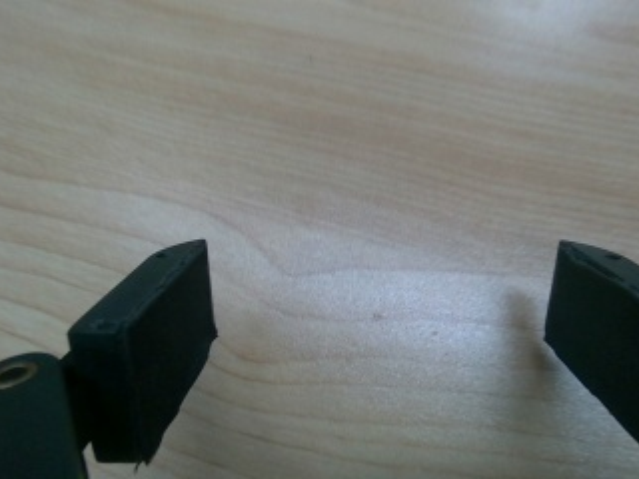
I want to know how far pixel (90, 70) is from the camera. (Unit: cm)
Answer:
16.3 cm
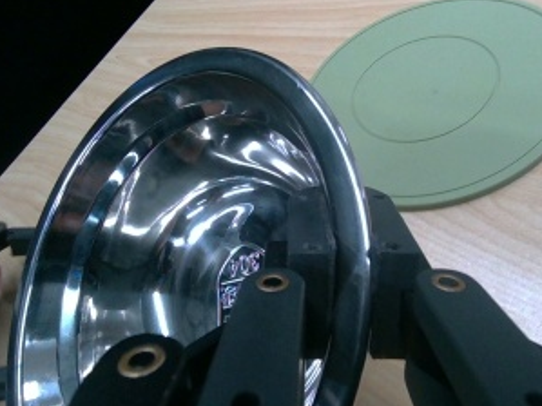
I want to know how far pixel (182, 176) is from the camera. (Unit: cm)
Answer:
18.1 cm
